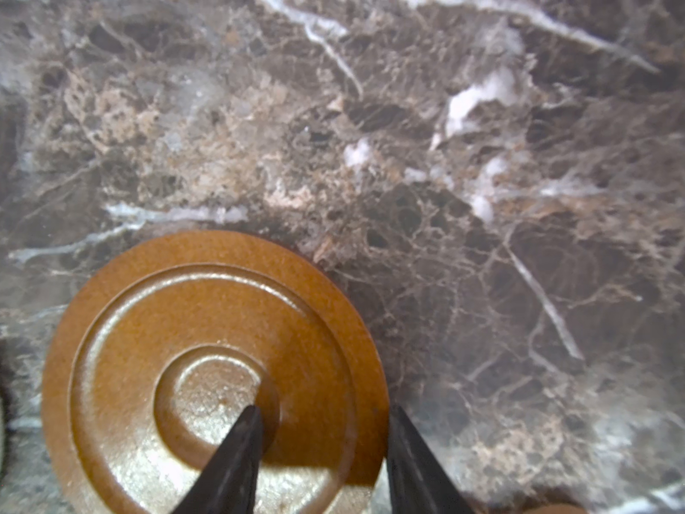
Along the viewing direction, how far away is the spot at <292, 56>?
Roughly 9.0cm
Depth to the spot at <192, 473>, please.
Roughly 8.9cm
The spot at <419, 486> and the spot at <82, 479>: which is further from the camera?
The spot at <82, 479>
I'm checking: the spot at <546, 103> further than 20cm from the camera? (yes/no)
No
Can you measure the spot at <143, 196> to the spot at <292, 56>?
Roughly 6.5cm
How far is the spot at <143, 196> from where the picture was taken?
Roughly 9.1cm
In this picture, how far from the camera is the spot at <253, 59>?
Roughly 9.0cm
